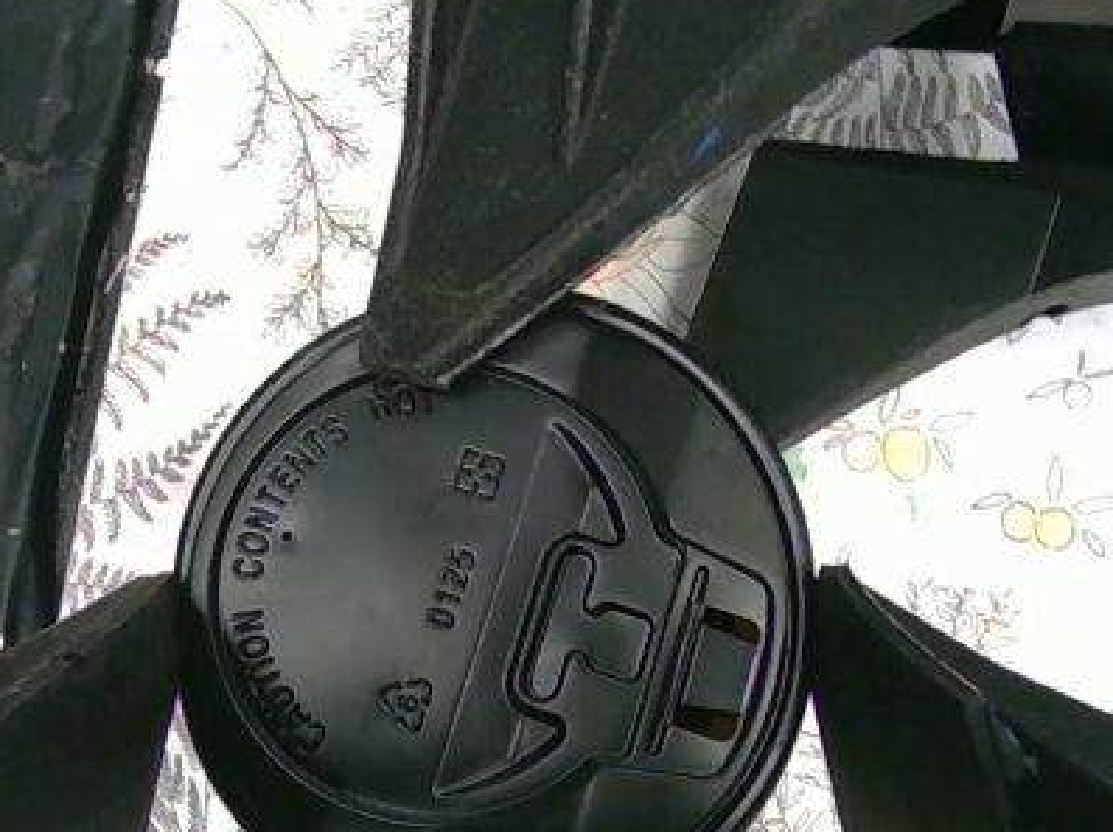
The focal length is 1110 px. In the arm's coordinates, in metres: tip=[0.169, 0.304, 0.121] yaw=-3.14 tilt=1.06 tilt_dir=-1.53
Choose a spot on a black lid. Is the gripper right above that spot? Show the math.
Black lid: pixel (497, 682)
Going straight down, the gripper lands at: (498, 604)
Offset right in the image ≈ 0.001 m
Offset up in the image ≈ -0.010 m
Image right, in the arm's axes = (cos(yaw), sin(yaw)) = (cos(-3.14), sin(-3.14)) = (-1.000, -0.002)
Image up, in the arm's axes = (-sin(yaw), cos(yaw)) = (0.002, -1.000)
Move = offset right × image right + offset up × image up = 0.001 × (-1.000, -0.002) + (-0.010) × (0.002, -1.000) = (-0.001, 0.010) m
Target = tip + move = (0.169, 0.304) + (-0.001, 0.010) = (0.168, 0.314) m
Distance to move = √((-0.001)² + 0.010²) = 0.010 m
Lined up (within 0.02 m)? 0.010 < 0.02, so yes
